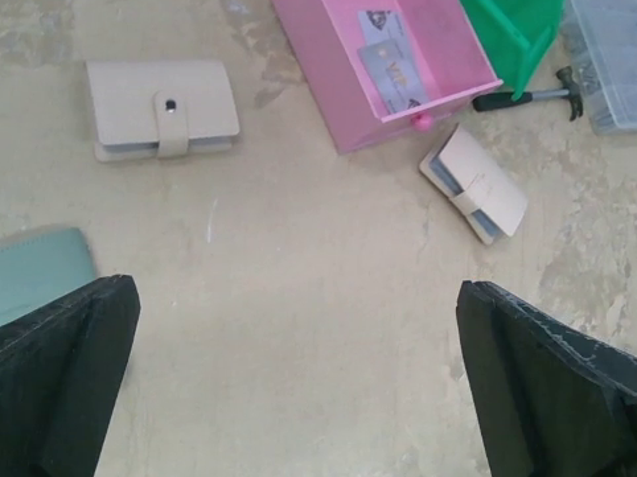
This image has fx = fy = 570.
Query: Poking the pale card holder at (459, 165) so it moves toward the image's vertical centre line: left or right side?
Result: right
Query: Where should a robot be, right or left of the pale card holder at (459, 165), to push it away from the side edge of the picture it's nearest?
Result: right
